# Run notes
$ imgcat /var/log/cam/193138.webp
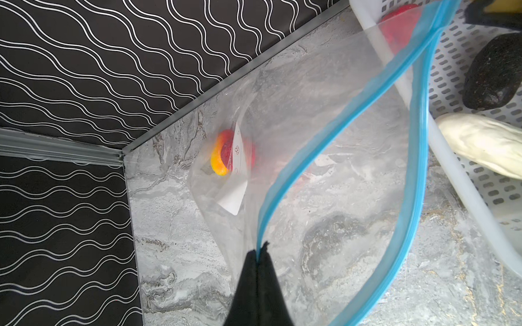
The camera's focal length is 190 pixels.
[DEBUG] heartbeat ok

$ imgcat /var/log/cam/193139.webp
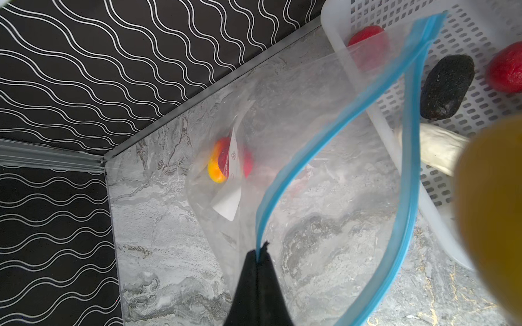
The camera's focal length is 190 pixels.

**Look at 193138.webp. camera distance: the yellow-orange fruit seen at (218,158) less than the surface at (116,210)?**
yes

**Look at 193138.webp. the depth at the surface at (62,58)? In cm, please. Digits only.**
30.5

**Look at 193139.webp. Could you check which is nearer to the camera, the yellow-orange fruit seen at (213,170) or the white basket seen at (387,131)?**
white basket

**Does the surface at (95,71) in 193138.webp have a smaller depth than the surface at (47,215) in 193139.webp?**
yes

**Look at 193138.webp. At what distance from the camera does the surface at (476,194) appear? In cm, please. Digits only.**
17.2

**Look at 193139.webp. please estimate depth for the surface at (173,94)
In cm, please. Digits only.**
45.5

